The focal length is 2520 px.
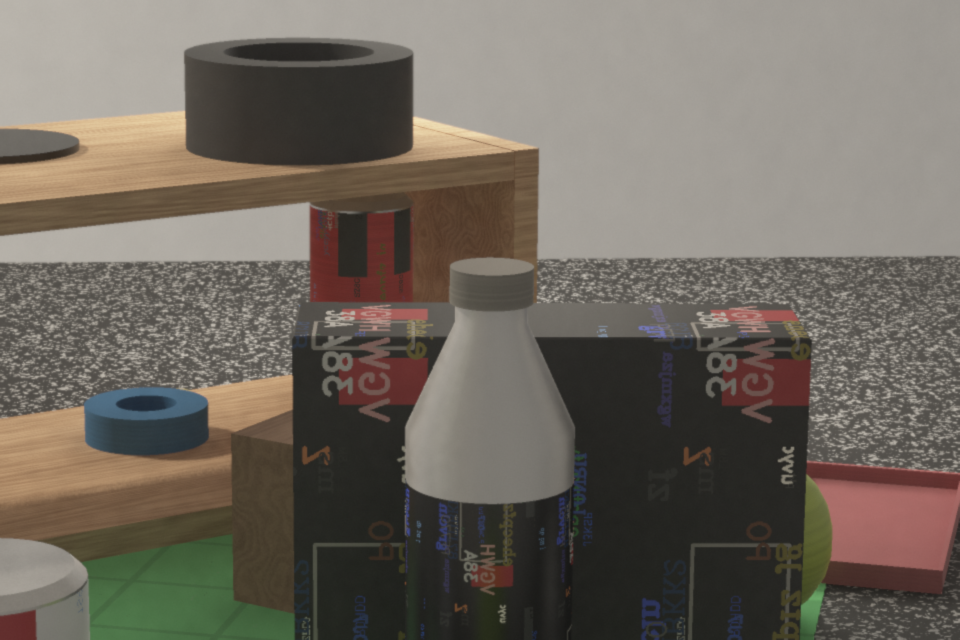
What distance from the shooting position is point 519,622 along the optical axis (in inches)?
35.39

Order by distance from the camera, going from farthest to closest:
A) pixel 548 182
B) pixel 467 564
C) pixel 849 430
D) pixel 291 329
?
1. pixel 548 182
2. pixel 291 329
3. pixel 849 430
4. pixel 467 564

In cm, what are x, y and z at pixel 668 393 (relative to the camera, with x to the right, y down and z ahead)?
(7.2, 2.8, 96.7)

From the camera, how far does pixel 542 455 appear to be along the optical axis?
2.917ft

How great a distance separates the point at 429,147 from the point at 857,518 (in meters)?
0.283

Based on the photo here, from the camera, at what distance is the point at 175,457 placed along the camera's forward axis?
51.05 inches

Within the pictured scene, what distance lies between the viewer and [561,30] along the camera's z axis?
4.267 m

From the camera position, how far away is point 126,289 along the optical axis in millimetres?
1749

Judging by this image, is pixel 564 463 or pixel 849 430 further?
pixel 849 430

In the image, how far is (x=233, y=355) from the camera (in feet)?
5.153

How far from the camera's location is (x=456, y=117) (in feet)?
13.712

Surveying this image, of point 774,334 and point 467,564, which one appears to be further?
point 774,334

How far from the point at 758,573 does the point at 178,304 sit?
0.794 meters

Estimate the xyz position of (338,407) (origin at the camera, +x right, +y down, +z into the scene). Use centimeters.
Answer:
(-5.4, 3.3, 96.5)

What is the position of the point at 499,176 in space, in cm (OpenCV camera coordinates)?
(1.0, -7.2, 126.8)

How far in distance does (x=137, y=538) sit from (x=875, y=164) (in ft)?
12.088

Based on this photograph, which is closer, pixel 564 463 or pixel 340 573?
pixel 564 463

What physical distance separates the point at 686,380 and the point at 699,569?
0.251 feet

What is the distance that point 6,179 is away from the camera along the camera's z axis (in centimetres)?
118.0

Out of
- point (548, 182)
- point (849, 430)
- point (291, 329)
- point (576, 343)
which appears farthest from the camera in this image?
point (548, 182)

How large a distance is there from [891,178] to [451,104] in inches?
40.45

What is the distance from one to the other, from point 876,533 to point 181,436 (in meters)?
0.359

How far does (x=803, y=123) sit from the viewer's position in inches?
181.88
